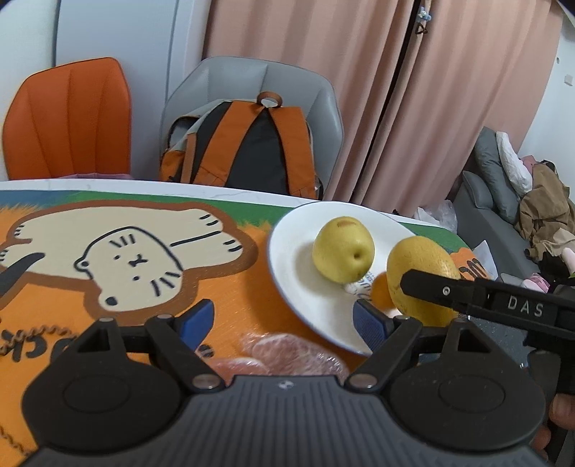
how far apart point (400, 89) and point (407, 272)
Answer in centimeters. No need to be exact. 143
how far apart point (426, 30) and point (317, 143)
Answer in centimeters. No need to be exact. 113
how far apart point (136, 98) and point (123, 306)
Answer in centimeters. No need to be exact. 83
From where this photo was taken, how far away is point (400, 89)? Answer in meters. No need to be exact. 1.19
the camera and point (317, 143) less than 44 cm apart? no
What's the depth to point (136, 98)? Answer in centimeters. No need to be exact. 71
